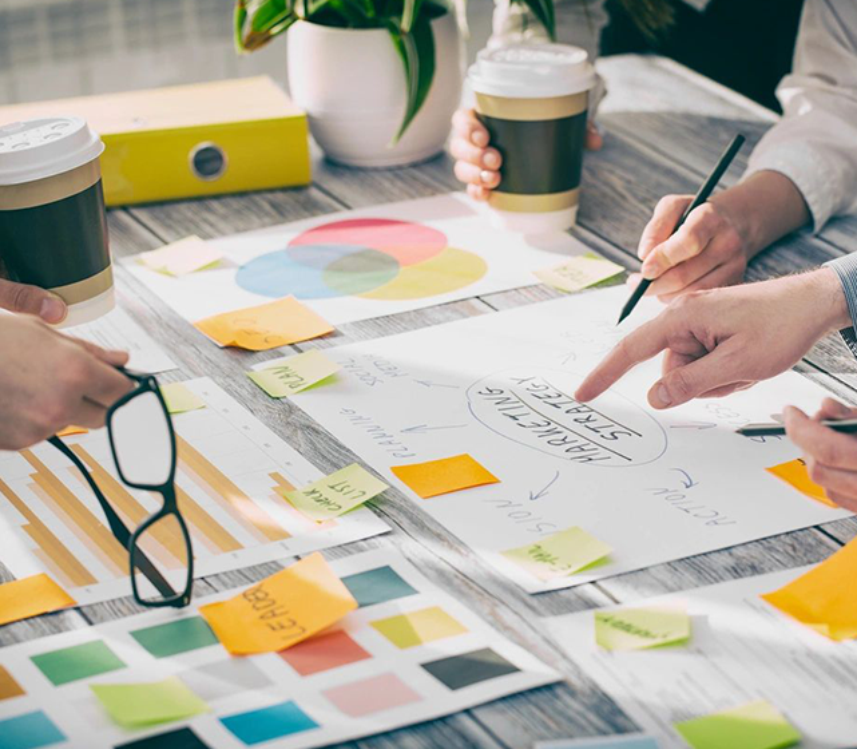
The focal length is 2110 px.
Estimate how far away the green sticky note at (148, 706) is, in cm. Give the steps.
Edges: (102, 709), (202, 700)
Real span: about 5.1 cm
Span in the image = sqrt((202 - 102)^2 + (709 - 700)^2) = 100 px
Distance from the camera = focal length * real span / span in the image = 2110 * 5.1 / 100 = 107.6 cm
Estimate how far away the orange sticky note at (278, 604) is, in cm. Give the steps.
Edges: (218, 641), (342, 582)
Real span: about 7.4 cm
Span in the image = sqrt((342 - 218)^2 + (641 - 582)^2) = 137 px
Distance from the camera = focal length * real span / span in the image = 2110 * 7.4 / 137 = 114.0 cm
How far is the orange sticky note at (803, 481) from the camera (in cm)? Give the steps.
Edges: (773, 466), (837, 507)
Real span: about 4.4 cm
Span in the image = sqrt((837 - 773)^2 + (507 - 466)^2) = 76 px
Distance from the camera = focal length * real span / span in the image = 2110 * 4.4 / 76 = 122.2 cm
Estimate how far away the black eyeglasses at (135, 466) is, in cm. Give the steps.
Edges: (118, 368), (181, 607)
Real span: about 13.1 cm
Span in the image = sqrt((181 - 118)^2 + (607 - 368)^2) = 247 px
Distance from the camera = focal length * real span / span in the image = 2110 * 13.1 / 247 = 111.9 cm
